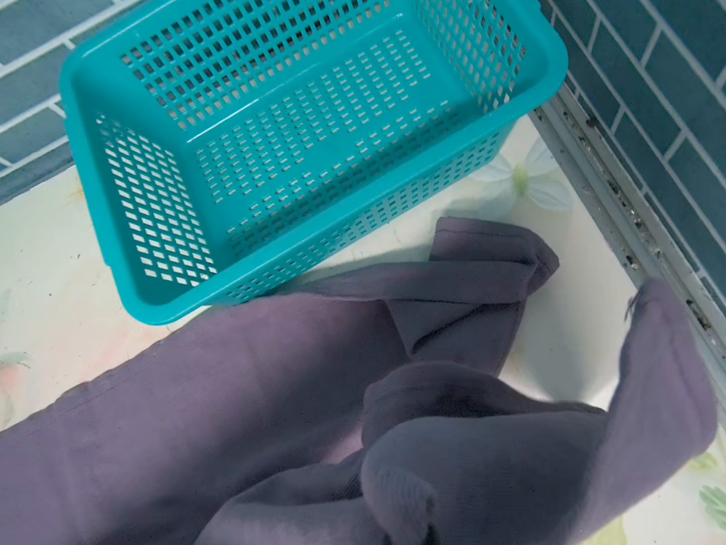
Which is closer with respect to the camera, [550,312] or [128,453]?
[550,312]

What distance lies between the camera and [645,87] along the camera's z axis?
326 mm

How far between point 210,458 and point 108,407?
0.119 meters

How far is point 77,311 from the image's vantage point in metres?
0.447

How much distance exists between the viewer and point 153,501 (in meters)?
0.361

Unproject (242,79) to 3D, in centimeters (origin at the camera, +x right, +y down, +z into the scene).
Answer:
(-12.0, -18.3, 44.8)

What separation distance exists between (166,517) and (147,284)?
195 millimetres

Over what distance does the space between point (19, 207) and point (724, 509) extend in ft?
2.420

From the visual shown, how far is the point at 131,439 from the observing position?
38.5 cm

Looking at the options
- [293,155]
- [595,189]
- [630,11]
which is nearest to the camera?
[630,11]

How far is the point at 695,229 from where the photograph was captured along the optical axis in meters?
0.327

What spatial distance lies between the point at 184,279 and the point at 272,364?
100 mm

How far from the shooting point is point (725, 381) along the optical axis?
0.955ft

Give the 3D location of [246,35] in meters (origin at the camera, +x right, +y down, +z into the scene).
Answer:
(-0.108, -0.210, 0.422)

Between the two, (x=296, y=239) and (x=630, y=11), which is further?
(x=630, y=11)

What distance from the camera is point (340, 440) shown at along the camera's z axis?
33.7 cm

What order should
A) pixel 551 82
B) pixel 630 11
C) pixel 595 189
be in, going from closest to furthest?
pixel 551 82
pixel 630 11
pixel 595 189

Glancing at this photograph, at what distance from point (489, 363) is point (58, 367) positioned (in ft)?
1.394

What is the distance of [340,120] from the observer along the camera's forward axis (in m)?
0.435

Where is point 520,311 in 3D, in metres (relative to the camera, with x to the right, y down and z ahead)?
(0.135, 0.032, 0.327)

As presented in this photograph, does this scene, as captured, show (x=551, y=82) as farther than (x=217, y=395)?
No

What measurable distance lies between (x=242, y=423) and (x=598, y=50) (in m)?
0.457

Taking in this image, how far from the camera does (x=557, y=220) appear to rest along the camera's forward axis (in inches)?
13.88
